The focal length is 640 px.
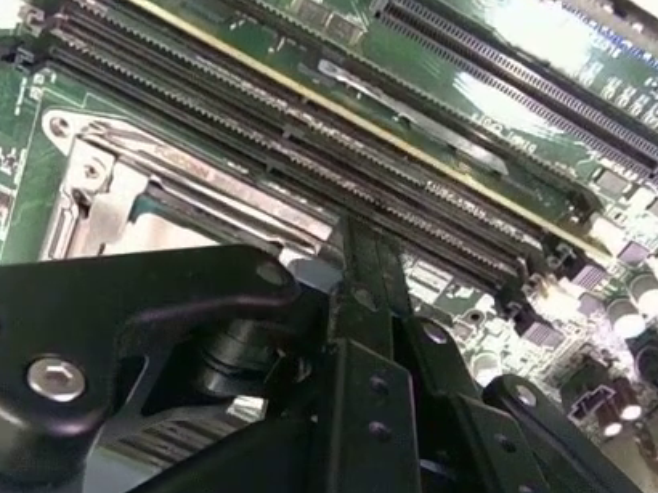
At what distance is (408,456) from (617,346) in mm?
131

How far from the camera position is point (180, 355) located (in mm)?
106

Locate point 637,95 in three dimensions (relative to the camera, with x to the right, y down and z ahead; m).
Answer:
(0.073, -0.035, 0.152)

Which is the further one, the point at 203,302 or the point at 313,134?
the point at 313,134

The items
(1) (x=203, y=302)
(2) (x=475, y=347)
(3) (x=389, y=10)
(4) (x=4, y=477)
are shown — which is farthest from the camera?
(2) (x=475, y=347)

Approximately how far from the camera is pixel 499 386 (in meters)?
0.119

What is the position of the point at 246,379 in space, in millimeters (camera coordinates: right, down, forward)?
(-14, 23, 110)

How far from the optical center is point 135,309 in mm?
87

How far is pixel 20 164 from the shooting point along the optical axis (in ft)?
0.577

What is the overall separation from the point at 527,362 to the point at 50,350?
15.5cm

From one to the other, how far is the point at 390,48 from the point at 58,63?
0.081 metres

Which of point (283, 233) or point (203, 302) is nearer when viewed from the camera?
point (203, 302)

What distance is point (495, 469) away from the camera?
8.5 cm

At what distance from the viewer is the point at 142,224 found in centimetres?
17.3

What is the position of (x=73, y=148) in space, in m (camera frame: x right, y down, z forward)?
(-0.067, -0.025, 0.166)

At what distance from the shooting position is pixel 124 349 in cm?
8.5

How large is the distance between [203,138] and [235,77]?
0.059 feet

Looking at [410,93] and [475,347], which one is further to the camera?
[475,347]

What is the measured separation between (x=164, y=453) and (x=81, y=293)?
0.157 m

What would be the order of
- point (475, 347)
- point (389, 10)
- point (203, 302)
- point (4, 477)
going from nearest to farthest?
point (4, 477) → point (203, 302) → point (389, 10) → point (475, 347)

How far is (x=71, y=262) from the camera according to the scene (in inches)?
3.48

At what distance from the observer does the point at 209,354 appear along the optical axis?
0.106 meters
